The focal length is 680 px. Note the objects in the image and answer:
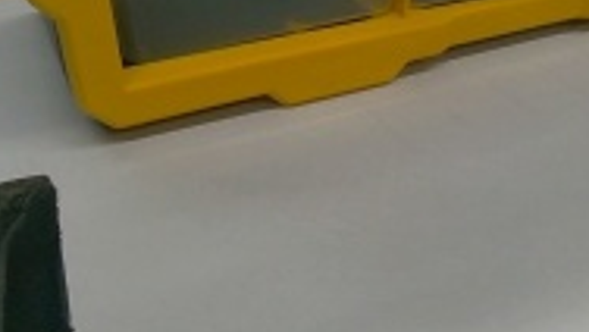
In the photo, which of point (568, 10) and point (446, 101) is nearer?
point (446, 101)

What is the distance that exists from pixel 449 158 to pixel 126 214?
0.115 meters

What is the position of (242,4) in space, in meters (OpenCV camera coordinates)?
(-0.019, -0.061, 0.258)

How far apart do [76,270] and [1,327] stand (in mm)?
125

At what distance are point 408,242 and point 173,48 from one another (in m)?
0.115

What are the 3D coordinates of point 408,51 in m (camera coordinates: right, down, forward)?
(0.049, -0.048, 0.286)

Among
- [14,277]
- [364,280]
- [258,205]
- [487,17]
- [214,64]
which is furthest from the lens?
[487,17]

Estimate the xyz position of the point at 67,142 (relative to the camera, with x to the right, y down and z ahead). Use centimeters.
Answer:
(-8.4, -0.9, 25.6)

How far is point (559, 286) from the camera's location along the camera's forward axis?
19.2cm

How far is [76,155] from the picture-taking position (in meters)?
0.249

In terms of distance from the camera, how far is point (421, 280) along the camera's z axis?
0.640 feet

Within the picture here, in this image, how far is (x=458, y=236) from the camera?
21.0 cm

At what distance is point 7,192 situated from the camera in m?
0.087

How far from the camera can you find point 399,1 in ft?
0.925

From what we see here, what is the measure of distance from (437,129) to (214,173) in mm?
87

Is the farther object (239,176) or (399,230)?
(239,176)

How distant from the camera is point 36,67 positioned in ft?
1.004

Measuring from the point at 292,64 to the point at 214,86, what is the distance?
0.032m

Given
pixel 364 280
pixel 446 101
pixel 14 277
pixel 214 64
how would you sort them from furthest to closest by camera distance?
pixel 446 101, pixel 214 64, pixel 364 280, pixel 14 277

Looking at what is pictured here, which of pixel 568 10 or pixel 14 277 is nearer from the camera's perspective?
pixel 14 277

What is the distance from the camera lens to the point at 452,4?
29.7cm

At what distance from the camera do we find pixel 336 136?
0.258 metres

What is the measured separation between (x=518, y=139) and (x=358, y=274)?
0.097m
